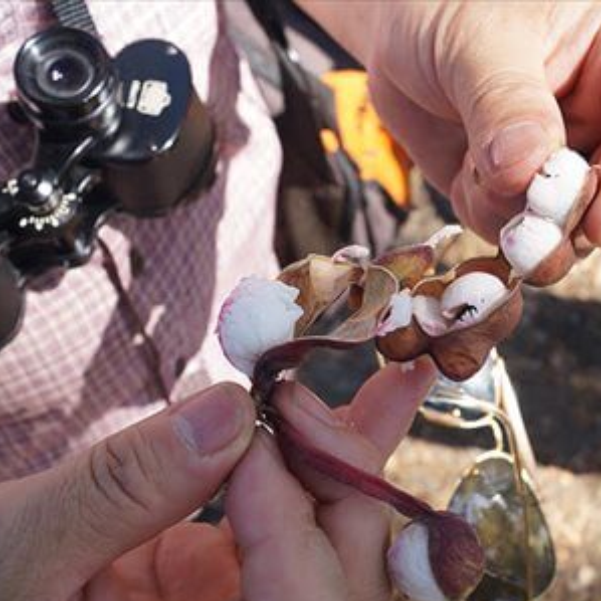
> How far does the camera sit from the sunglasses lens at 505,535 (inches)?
23.9 in from the camera.
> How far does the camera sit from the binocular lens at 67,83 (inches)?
19.2 in from the camera.
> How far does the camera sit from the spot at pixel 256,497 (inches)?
16.7 in from the camera.
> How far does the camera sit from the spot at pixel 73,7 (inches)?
19.9 in from the camera.
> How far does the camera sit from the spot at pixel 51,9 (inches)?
20.1 in from the camera.
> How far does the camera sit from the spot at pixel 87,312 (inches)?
21.3 in from the camera.
